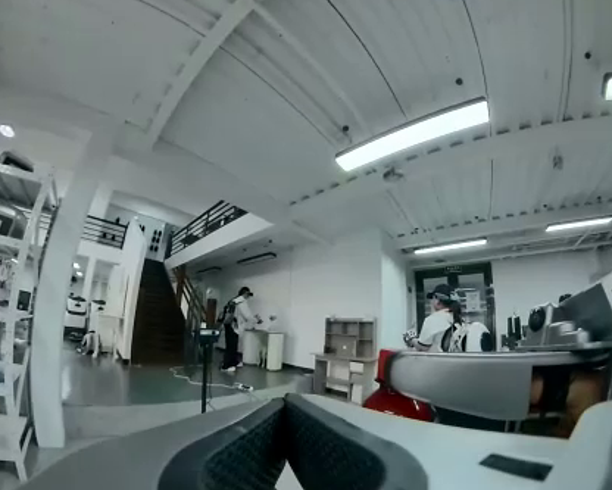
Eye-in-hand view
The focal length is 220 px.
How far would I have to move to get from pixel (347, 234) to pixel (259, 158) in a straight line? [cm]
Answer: 219.0
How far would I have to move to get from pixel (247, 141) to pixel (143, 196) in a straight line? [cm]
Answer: 688.6
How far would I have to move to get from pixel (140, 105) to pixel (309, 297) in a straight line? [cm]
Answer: 369.1
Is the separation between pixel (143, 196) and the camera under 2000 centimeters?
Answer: yes
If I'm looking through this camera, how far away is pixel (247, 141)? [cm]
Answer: 214.6
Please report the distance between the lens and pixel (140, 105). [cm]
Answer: 156.9
